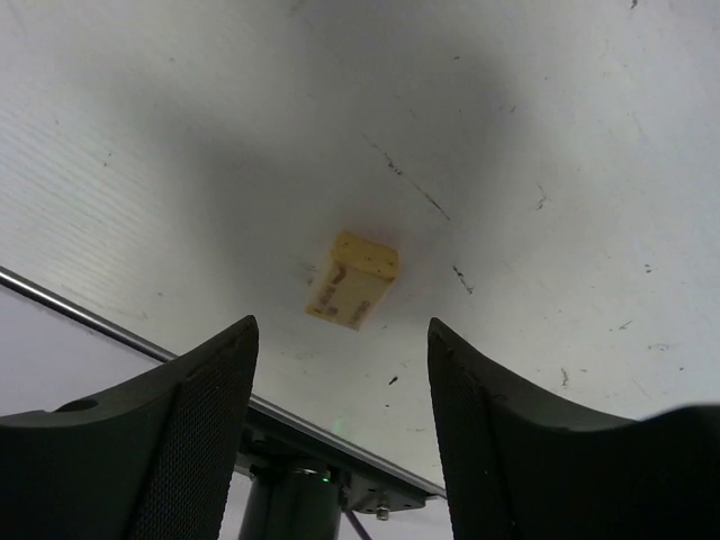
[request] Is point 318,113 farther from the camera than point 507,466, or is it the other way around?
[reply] point 318,113
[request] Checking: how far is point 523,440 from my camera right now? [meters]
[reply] 0.061 m
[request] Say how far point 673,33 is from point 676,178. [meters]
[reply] 0.039 m
